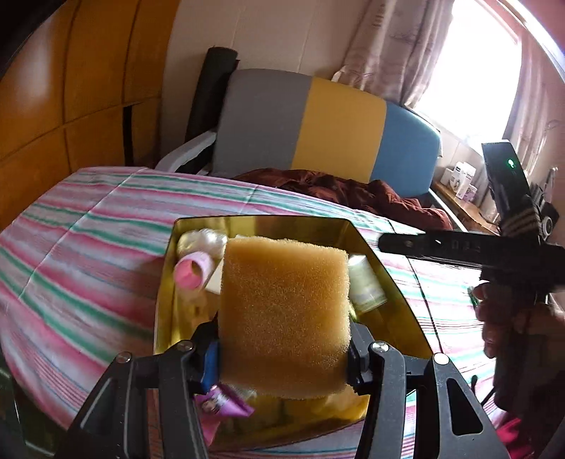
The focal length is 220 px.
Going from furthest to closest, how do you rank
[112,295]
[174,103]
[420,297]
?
[174,103], [420,297], [112,295]

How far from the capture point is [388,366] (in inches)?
2.43

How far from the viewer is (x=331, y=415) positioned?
143mm

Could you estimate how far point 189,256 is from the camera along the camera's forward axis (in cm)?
20.9

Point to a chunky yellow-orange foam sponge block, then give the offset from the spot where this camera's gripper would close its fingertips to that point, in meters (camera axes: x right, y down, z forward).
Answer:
(284,314), offset (0.002, -0.009, -0.049)

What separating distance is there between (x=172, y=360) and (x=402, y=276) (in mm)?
394

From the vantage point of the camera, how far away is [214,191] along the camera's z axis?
0.443 m

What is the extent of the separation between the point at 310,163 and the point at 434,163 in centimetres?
69.8

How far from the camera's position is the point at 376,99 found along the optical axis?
2.595 ft

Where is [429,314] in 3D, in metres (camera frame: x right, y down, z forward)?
(0.253, 0.115, 0.294)

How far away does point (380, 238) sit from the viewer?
18.8 cm

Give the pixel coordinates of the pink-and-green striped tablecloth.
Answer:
(88, 254)

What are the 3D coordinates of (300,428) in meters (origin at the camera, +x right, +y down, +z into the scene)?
(0.018, 0.173, 0.152)

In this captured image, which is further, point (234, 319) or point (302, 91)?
point (302, 91)

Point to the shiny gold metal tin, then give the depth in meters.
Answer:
(388, 282), 0.264 meters

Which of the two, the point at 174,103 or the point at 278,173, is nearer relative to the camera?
the point at 278,173

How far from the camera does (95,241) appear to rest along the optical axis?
269 millimetres

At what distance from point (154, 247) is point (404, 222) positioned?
0.729m

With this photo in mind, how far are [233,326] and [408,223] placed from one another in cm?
73.5

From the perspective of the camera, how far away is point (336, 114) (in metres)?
0.825
